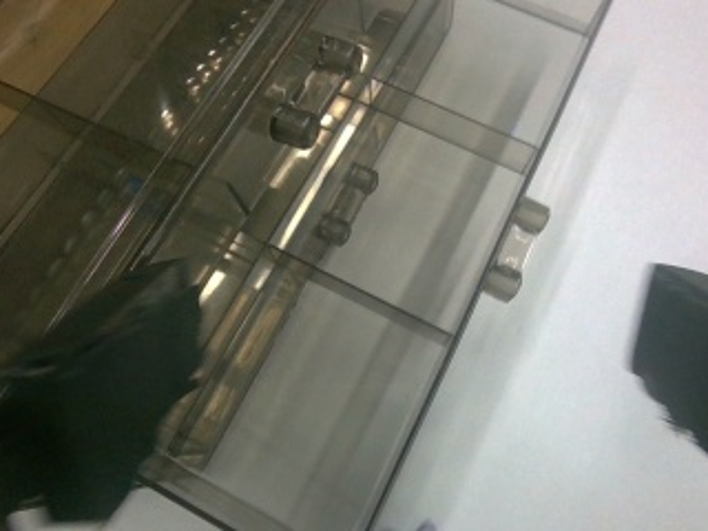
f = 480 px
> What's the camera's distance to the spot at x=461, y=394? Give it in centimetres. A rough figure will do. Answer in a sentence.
The camera sees the spot at x=461, y=394 at a depth of 18 centimetres.
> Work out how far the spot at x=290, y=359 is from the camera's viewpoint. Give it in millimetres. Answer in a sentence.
The distance between the lens and the spot at x=290, y=359 is 195 millimetres.
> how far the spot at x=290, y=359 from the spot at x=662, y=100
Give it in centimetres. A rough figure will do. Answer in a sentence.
The real-world distance between the spot at x=290, y=359 and the spot at x=662, y=100 is approximately 21 centimetres.
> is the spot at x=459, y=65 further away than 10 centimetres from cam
Yes
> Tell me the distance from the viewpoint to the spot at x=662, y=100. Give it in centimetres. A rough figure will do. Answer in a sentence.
The camera is separated from the spot at x=662, y=100 by 22 centimetres.
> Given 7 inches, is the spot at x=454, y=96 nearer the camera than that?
No
